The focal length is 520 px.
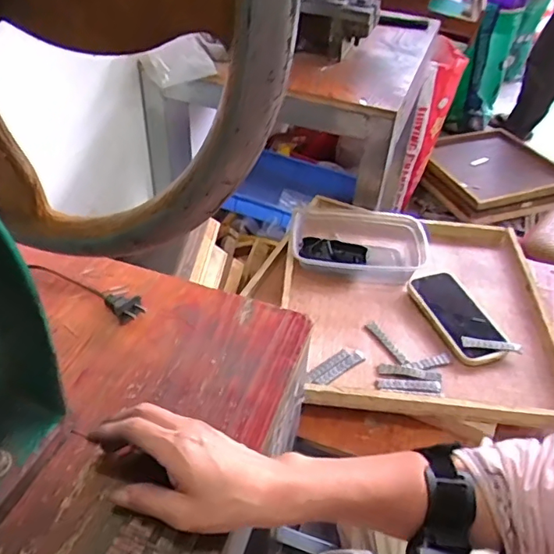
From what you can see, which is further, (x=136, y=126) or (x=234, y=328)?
(x=136, y=126)

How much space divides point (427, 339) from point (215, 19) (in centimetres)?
58.9

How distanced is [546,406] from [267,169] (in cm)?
99.9

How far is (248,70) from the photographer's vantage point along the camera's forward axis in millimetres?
247

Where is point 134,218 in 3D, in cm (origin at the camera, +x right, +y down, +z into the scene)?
(-9.4, -3.8, 34.4)

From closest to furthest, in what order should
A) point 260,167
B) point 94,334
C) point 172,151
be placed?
point 94,334 → point 172,151 → point 260,167

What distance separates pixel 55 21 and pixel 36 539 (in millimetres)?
324

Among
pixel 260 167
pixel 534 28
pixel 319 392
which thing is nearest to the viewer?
pixel 319 392

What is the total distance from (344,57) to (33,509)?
96.3 centimetres

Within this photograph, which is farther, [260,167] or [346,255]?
[260,167]

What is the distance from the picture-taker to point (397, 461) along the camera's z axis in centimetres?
39.7

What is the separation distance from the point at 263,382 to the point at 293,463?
9.8 centimetres

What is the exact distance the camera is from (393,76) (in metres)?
0.97

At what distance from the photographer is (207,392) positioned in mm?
452

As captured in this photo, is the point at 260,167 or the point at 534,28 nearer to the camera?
the point at 260,167

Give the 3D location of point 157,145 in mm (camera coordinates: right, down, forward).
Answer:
(-261, -287, 1141)

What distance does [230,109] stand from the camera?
26.1 centimetres

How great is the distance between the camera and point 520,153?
1.80 metres

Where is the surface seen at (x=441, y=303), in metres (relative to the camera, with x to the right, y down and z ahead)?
(0.241, 0.039, 0.766)

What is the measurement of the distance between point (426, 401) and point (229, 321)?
11.54 inches

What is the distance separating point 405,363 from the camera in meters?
0.71

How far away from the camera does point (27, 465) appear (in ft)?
1.22

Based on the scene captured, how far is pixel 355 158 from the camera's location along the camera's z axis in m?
1.56
